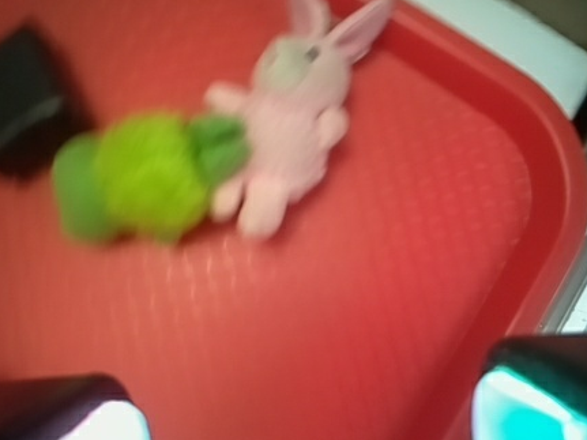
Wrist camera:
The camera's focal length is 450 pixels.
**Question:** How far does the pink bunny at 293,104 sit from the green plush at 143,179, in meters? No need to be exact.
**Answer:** Approximately 0.06 m

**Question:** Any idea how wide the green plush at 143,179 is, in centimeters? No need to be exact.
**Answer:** Approximately 4 cm

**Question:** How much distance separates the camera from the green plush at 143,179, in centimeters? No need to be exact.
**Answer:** Approximately 14 cm

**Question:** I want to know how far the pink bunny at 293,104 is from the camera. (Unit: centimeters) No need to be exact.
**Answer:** Approximately 15 cm

